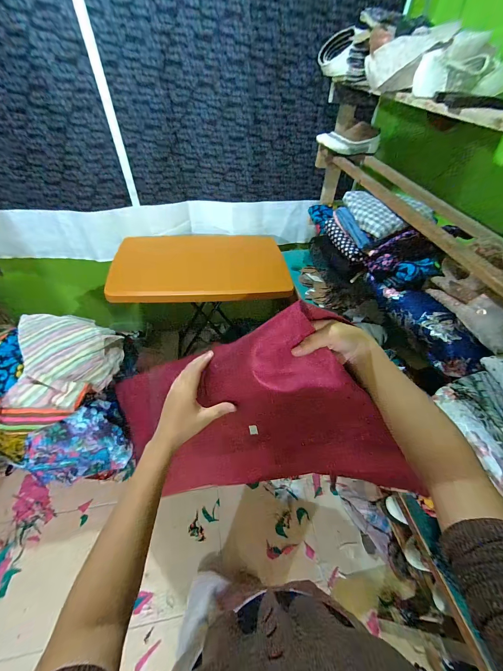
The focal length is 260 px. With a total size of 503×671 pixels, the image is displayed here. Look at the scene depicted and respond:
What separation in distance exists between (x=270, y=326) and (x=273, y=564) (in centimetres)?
114.7

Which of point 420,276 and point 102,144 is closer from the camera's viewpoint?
point 420,276

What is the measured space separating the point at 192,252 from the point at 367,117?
893mm

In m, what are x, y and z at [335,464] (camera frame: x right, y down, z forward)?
(0.294, 0.450, 0.876)

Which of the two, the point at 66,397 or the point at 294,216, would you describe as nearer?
the point at 66,397

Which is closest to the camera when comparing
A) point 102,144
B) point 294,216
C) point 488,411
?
point 488,411

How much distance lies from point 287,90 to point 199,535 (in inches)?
70.58

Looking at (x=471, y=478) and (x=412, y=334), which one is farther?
(x=412, y=334)

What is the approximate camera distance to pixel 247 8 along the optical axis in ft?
2.834

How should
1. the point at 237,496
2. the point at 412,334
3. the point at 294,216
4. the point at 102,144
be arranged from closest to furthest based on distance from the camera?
the point at 412,334, the point at 102,144, the point at 237,496, the point at 294,216

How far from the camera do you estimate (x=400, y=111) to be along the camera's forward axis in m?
1.099

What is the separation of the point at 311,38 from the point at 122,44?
624 mm

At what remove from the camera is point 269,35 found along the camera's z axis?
918 mm

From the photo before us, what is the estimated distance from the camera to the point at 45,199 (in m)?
1.137

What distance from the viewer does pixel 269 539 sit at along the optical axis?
104.7cm

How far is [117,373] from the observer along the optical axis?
1044 mm

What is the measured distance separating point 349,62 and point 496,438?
3.677 feet

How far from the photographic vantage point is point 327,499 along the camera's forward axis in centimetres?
112.9

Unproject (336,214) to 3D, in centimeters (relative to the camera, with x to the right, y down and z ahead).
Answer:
(29.3, -41.1, 90.3)

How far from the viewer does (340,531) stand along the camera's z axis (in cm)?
104.9

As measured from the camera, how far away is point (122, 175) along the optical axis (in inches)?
43.57

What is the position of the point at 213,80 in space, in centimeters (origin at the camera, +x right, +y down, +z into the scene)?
(-13.2, -90.6, 97.4)

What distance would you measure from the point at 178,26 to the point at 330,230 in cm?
78.9
